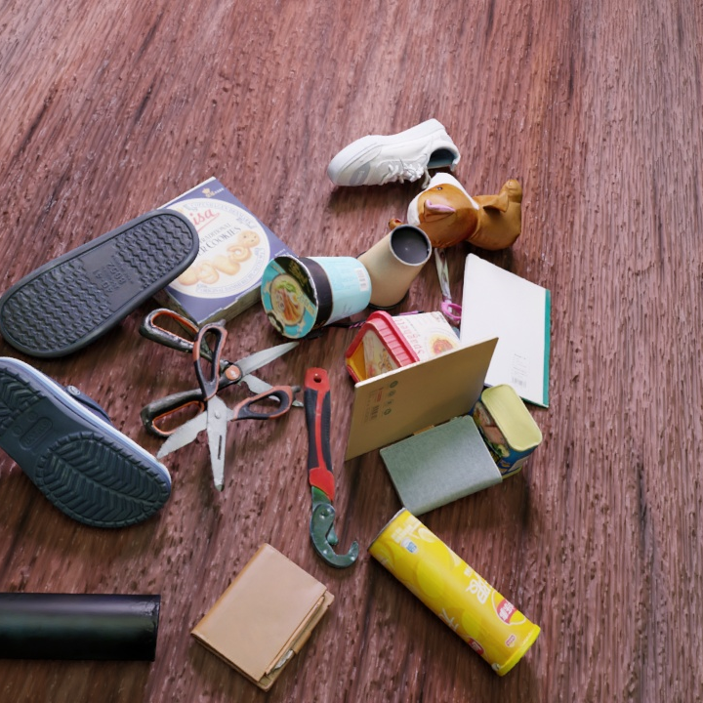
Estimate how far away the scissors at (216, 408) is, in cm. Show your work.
Edge pixels: (220, 322), (220, 490)
True size parallel to the image plane ~ 20.4 cm
Apparent size = 490 - 322 = 168 px
Focal length ~ 900 px
Depth = focal length * true size / apparent size = 900 * 20.4 / 168 = 109.3 cm
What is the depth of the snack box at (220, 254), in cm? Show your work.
Edge pixels: (161, 207), (258, 298)
True size parallel to the image plane ~ 18.2 cm
Apparent size = sqrt((258 - 161)**2 + (298 - 207)**2) = 133 px
Depth = focal length * true size / apparent size = 900 * 18.2 / 133 = 123.2 cm
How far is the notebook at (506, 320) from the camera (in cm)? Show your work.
Edge pixels: (468, 254), (547, 407)
True size parallel to the image plane ~ 24.9 cm
Apparent size = sqrt((547 - 468)**2 + (407 - 254)**2) = 172 px
Depth = focal length * true size / apparent size = 900 * 24.9 / 172 = 130.3 cm
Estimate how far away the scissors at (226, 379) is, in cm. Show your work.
Edge pixels: (159, 437), (294, 342)
True size parallel to the image plane ~ 20.7 cm
Apparent size = sqrt((294 - 159)**2 + (437 - 342)**2) = 165 px
Depth = focal length * true size / apparent size = 900 * 20.7 / 165 = 112.9 cm
